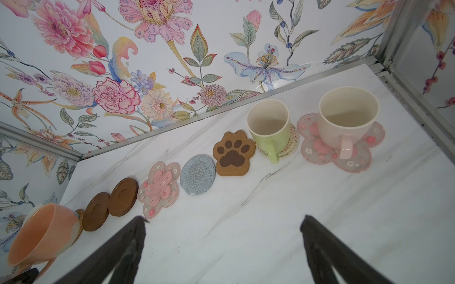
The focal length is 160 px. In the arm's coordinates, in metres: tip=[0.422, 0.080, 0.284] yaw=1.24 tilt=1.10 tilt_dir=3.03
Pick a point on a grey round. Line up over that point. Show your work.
Grey round: at (198, 174)
Going straight down, the gripper lands at: (275, 240)
Offset right in the picture ≈ -0.176 m
Offset up in the picture ≈ 0.148 m
Picture right, in the arm's axes = (cos(yaw), sin(yaw)) = (cos(1.24), sin(1.24)) = (0.325, 0.946)
Picture up, in the arm's axes = (-sin(yaw), cos(yaw)) = (-0.946, 0.325)
Move = offset right × picture right + offset up × picture up = -0.176 × (0.325, 0.946) + 0.148 × (-0.946, 0.325) = (-0.197, -0.118) m
Goal = tip + move = (0.422, 0.080) + (-0.197, -0.118) = (0.225, -0.038) m
Length of the move = √((-0.197)² + (-0.118)²) = 0.230 m
Lined up before moving (within 0.02 m)? 0.230 ≥ 0.02, so no
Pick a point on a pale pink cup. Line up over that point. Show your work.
Pale pink cup: at (348, 113)
Going straight down, the gripper lands at: (275, 240)
Offset right in the picture ≈ 0.181 m
Offset up in the picture ≈ 0.190 m
Picture right, in the arm's axes = (cos(yaw), sin(yaw)) = (cos(1.24), sin(1.24)) = (0.325, 0.946)
Picture up, in the arm's axes = (-sin(yaw), cos(yaw)) = (-0.946, 0.325)
Move = offset right × picture right + offset up × picture up = 0.181 × (0.325, 0.946) + 0.190 × (-0.946, 0.325) = (-0.121, 0.233) m
Goal = tip + move = (0.422, 0.080) + (-0.121, 0.233) = (0.301, 0.313) m
Length of the move = √((-0.121)² + 0.233²) = 0.263 m
Lined up before moving (within 0.02 m)? 0.263 ≥ 0.02, so no
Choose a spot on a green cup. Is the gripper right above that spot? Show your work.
Green cup: at (266, 136)
Going straight down, the gripper lands at: (275, 240)
Offset right in the picture ≈ 0.025 m, ignoring height (the point only appears left of the landing spot because of the viewpoint)
Offset up in the picture ≈ 0.147 m
Picture right, in the arm's axes = (cos(yaw), sin(yaw)) = (cos(1.24), sin(1.24)) = (0.325, 0.946)
Picture up, in the arm's axes = (-sin(yaw), cos(yaw)) = (-0.946, 0.325)
Move = offset right × picture right + offset up × picture up = 0.025 × (0.325, 0.946) + 0.147 × (-0.946, 0.325) = (-0.131, 0.071) m
Goal = tip + move = (0.422, 0.080) + (-0.131, 0.071) = (0.291, 0.151) m
Length of the move = √((-0.131)² + 0.071²) = 0.149 m
Lined up (within 0.02 m)? 0.149 ≥ 0.02, so no
